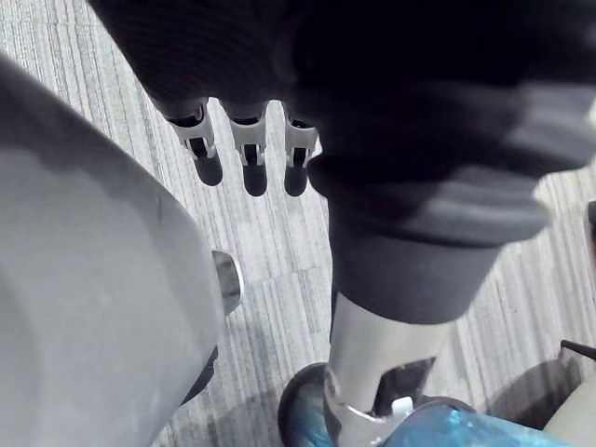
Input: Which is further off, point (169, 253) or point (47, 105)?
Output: Of point (169, 253) and point (47, 105), the camera is farther from point (169, 253).
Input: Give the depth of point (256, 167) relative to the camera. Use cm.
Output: From the lens, point (256, 167) is about 14.6 centimetres away.
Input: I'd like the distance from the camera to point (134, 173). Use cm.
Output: Seen from the camera, point (134, 173) lies at a depth of 11.4 centimetres.
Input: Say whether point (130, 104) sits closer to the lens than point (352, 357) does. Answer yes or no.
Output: no
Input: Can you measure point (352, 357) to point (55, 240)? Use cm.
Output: The real-world distance between point (352, 357) and point (55, 240) is approximately 9.4 centimetres.
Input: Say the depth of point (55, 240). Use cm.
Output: The depth of point (55, 240) is 8.2 centimetres.
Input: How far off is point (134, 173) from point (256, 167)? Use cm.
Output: The direct distance between point (256, 167) and point (134, 173) works out to 5.5 centimetres.
